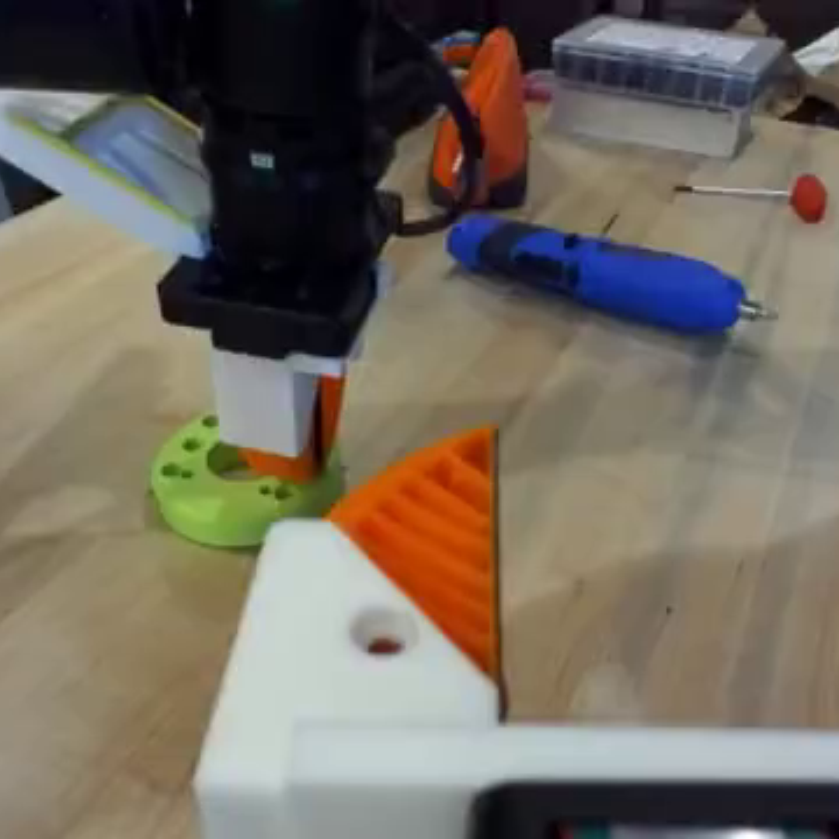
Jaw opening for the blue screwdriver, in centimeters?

4.3 centimeters

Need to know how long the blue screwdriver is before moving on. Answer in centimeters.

23.0 centimeters

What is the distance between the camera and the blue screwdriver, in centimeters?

53.2 centimeters

